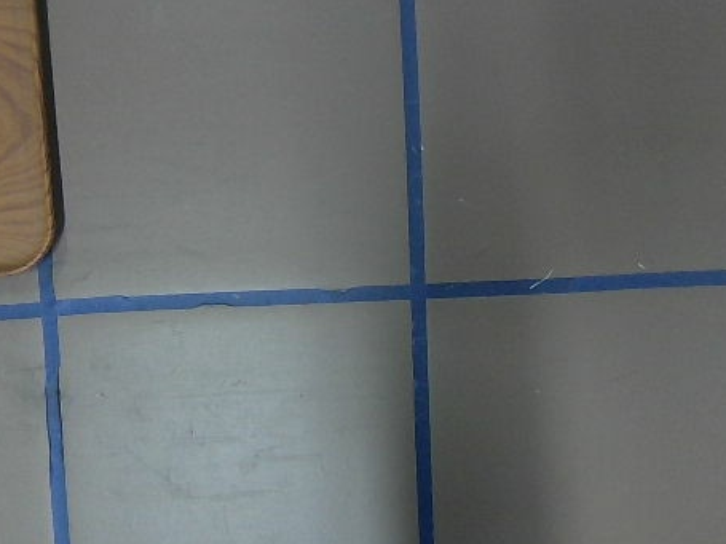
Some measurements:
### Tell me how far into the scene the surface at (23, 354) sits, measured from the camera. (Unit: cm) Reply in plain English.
47.8 centimetres.

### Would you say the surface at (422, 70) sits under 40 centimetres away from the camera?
no

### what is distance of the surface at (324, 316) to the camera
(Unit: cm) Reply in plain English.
Roughly 48.0 centimetres from the viewpoint.

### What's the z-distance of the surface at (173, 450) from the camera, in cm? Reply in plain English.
About 48.0 centimetres from the camera.

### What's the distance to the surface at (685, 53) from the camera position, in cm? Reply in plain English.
Roughly 48.2 centimetres.

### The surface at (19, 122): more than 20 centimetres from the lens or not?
yes

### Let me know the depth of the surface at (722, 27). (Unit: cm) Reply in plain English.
48.2 centimetres, roughly.

